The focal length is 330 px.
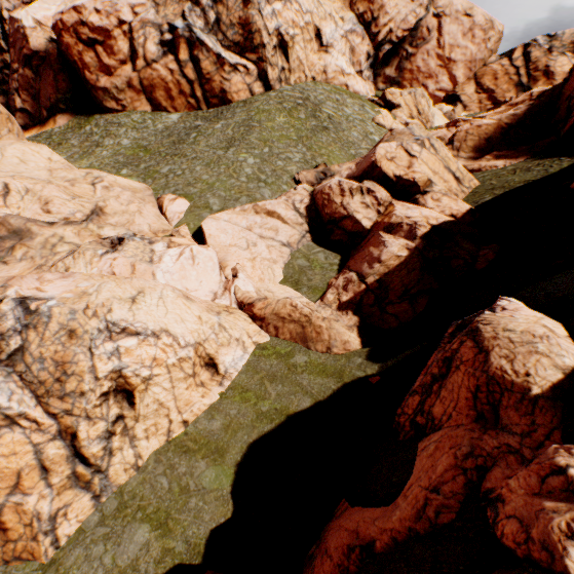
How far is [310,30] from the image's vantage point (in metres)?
47.4

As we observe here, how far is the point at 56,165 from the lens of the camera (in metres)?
30.4

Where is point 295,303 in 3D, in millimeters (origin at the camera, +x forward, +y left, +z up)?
(19629, -468, -1046)

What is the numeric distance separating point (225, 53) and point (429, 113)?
31.4 metres

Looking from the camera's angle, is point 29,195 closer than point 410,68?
Yes

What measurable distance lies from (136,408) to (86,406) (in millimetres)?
1928

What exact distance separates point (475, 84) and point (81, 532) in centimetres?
7615

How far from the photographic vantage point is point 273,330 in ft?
63.4

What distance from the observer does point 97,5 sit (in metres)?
39.4

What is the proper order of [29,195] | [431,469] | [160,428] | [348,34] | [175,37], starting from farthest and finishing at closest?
[348,34] → [175,37] → [29,195] → [160,428] → [431,469]

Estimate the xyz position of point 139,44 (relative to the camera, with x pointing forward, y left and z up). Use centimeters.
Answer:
(4083, 1807, 2938)

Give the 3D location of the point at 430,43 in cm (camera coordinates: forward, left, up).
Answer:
(5794, -2430, 4107)

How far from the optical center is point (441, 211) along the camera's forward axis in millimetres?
25117

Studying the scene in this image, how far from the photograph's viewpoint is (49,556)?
11543mm

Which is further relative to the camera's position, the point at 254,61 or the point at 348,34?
the point at 348,34

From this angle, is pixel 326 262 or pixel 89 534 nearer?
pixel 89 534

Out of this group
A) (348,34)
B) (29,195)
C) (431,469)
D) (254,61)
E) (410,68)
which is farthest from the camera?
(410,68)

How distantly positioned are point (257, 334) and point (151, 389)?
22.5 feet

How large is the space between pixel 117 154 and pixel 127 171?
5042mm

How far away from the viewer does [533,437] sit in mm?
6466

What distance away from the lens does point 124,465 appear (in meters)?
13.5

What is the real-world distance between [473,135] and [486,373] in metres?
38.5

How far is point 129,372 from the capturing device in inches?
523
